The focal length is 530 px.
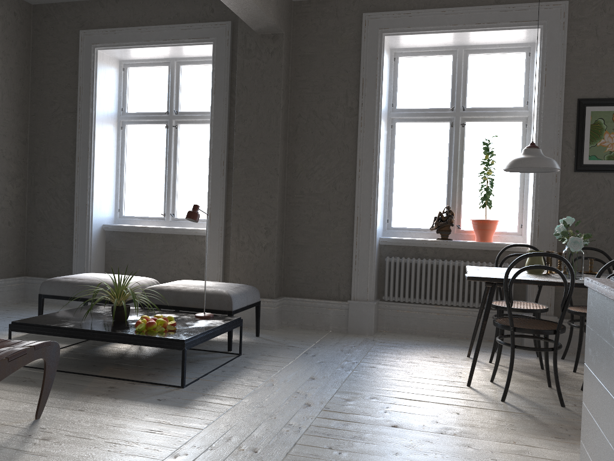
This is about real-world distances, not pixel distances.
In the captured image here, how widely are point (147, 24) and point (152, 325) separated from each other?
3.54 m

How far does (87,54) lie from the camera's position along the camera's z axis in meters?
5.67

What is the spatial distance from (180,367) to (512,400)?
2.19 metres

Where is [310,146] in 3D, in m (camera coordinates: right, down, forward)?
(-0.18, -0.81, 5.09)

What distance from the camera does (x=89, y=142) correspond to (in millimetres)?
5680

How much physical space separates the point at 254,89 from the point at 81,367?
283cm

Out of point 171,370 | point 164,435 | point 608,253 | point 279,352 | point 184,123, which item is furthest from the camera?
point 184,123

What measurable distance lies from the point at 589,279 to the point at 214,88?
164 inches

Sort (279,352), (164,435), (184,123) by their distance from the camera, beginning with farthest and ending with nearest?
(184,123), (279,352), (164,435)

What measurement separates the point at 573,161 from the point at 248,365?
315 centimetres

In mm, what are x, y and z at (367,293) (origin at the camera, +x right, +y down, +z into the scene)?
(346, 587, 4930)

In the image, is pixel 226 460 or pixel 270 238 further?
pixel 270 238

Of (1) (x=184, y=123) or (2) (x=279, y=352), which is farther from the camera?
(1) (x=184, y=123)

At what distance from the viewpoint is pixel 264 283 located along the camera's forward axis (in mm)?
5007

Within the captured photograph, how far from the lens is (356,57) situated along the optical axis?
497 centimetres

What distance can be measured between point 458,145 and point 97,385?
145 inches

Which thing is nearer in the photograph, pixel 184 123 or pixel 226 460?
pixel 226 460

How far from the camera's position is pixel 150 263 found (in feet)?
19.0

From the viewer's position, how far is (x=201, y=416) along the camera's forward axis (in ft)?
9.12

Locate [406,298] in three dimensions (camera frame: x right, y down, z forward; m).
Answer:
(0.72, 0.63, 4.98)

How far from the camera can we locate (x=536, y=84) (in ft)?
15.3

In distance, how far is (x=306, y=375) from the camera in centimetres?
358

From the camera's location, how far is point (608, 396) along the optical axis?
1.84 metres
